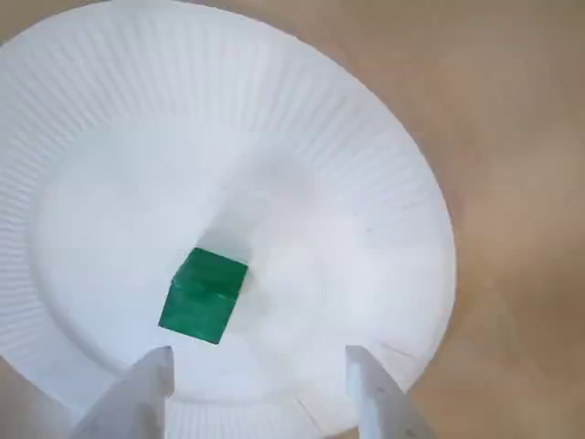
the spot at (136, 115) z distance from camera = 100 mm
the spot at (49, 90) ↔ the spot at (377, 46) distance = 97 mm
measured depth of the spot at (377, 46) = 90 mm
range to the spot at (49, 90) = 95 mm
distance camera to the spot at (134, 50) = 89 mm
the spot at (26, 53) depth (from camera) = 91 mm
